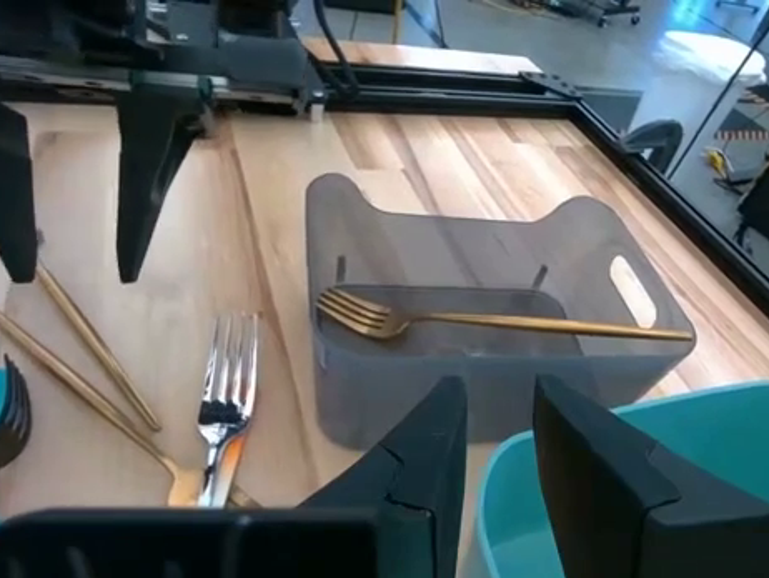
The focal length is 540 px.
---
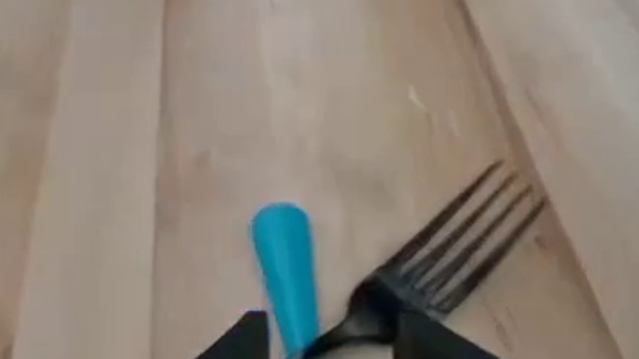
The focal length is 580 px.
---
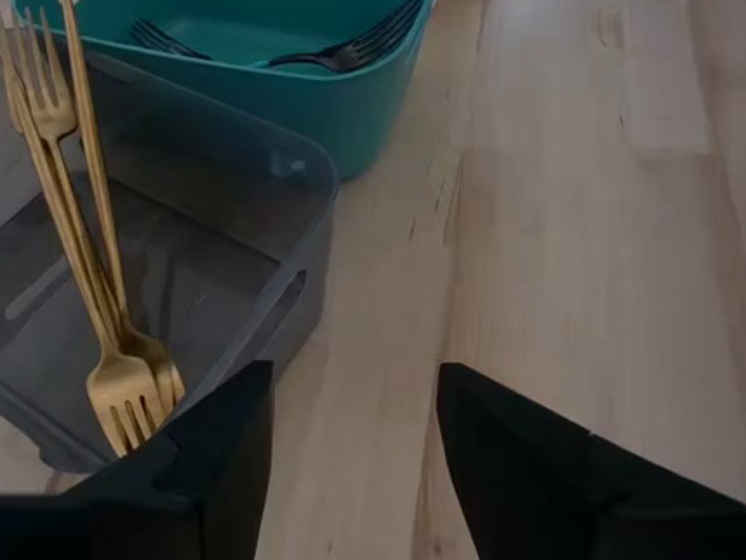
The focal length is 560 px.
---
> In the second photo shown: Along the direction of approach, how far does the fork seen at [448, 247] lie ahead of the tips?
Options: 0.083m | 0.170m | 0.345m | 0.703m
0.083m
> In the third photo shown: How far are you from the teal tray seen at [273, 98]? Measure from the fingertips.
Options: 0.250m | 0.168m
0.168m
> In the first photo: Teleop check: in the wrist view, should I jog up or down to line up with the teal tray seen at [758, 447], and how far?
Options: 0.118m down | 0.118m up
0.118m down
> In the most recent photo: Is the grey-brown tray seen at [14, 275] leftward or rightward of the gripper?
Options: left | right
left
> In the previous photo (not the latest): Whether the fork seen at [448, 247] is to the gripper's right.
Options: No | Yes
Yes
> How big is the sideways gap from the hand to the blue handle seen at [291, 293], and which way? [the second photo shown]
0.008m left.
